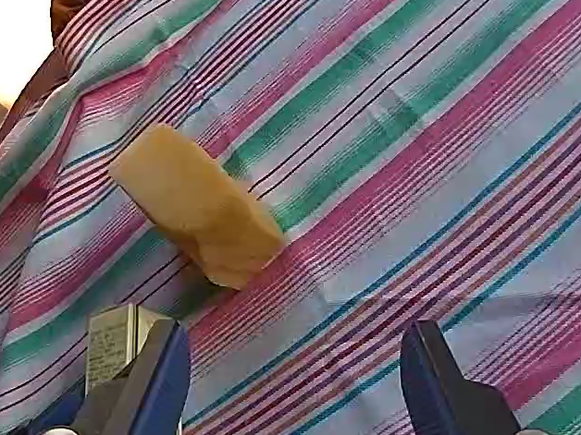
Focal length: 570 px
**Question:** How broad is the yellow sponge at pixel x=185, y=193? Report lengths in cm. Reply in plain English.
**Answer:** Measured across, the yellow sponge at pixel x=185, y=193 comes to 3.2 centimeters.

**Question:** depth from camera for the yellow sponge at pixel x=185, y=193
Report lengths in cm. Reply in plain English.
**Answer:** The yellow sponge at pixel x=185, y=193 sits 21.0 centimeters from the camera.

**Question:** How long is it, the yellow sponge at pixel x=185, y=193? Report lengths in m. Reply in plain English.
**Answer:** A ruler laid along the yellow sponge at pixel x=185, y=193 would read about 0.076 meters.

